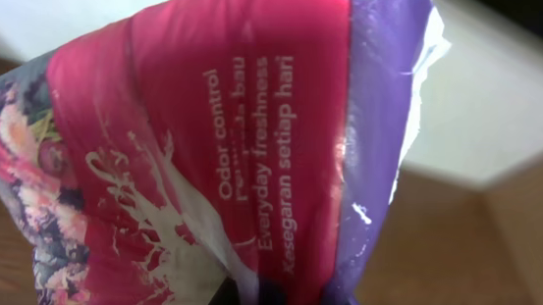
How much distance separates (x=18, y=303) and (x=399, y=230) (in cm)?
67.2

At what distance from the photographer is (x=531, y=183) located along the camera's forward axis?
2.765 feet

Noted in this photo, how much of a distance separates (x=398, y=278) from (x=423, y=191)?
0.283 metres

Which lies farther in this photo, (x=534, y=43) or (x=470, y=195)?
(x=470, y=195)

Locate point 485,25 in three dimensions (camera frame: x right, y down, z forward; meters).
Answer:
(0.357, -0.211, 0.526)

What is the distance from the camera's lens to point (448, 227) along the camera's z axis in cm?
78.7

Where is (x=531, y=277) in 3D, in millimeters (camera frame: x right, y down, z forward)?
(673, 323, 805)

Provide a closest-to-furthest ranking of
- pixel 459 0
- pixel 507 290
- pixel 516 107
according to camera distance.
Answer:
pixel 459 0 < pixel 516 107 < pixel 507 290

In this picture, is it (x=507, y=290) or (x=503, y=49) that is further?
(x=507, y=290)

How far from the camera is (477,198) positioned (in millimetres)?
920

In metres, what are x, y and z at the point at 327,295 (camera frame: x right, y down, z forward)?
(0.012, 0.030, 0.066)

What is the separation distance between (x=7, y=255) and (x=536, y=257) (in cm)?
110.1

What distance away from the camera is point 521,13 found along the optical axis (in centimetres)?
51.8

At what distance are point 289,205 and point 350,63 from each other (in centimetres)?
3.2

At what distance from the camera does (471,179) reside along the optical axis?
95.5cm

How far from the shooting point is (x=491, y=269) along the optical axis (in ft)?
2.533

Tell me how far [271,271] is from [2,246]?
47.6cm

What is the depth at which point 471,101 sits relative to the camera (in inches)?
26.32

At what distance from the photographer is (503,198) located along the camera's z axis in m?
0.900

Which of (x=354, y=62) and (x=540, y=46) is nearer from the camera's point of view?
(x=354, y=62)

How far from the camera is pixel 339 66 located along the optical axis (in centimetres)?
6.4

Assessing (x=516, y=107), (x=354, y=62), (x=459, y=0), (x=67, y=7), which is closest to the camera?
(x=354, y=62)

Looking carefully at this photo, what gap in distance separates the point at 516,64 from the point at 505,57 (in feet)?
0.123
